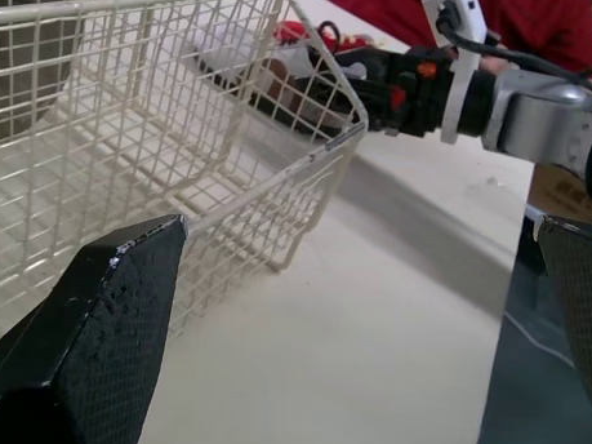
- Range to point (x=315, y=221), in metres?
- 0.313 metres
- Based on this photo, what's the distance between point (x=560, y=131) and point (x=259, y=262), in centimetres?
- 21.6 centimetres
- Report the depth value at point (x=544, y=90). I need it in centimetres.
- 32.7 centimetres
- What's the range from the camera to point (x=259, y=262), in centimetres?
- 29.4 centimetres
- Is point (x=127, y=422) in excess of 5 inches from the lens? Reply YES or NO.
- NO
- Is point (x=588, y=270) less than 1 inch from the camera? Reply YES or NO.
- NO
